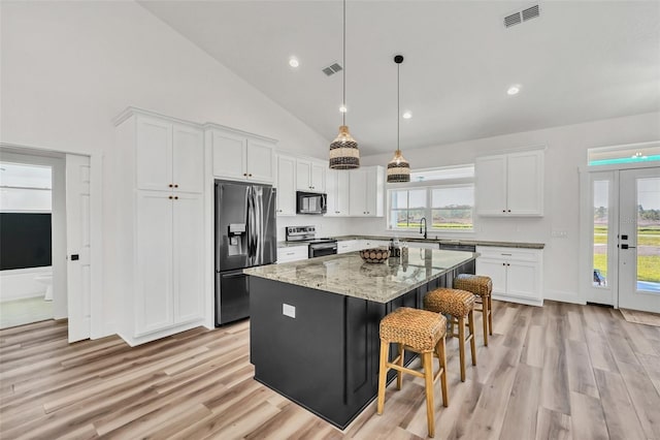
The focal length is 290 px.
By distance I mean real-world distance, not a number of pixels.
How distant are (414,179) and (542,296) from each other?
3.04m

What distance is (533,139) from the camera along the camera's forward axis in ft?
15.9

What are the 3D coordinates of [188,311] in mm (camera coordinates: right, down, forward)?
(-1737, 1118, 3572)

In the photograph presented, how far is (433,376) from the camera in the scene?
77.9 inches

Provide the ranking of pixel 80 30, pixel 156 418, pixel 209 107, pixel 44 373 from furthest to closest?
pixel 209 107 → pixel 80 30 → pixel 44 373 → pixel 156 418

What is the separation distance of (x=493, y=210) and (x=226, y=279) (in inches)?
171

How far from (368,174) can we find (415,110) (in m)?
1.83

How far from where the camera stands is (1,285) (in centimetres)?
458

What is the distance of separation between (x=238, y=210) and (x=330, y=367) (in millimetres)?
2444

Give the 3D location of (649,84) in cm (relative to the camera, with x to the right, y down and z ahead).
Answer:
(393, -167, 359)

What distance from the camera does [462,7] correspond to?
9.81ft

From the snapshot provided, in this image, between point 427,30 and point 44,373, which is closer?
point 44,373

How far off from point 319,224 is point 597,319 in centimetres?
460

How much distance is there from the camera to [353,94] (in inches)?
183

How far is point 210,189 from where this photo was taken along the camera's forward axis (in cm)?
362

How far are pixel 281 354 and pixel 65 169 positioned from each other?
350 centimetres

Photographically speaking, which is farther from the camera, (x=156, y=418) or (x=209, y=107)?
(x=209, y=107)

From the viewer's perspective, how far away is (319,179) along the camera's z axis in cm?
576

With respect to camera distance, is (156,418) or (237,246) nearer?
(156,418)

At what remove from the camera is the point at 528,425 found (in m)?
1.95

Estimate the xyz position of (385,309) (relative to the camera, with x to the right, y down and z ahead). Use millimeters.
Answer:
(432, 699, 2285)

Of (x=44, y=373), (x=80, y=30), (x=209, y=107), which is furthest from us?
(x=209, y=107)

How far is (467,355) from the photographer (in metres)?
2.92
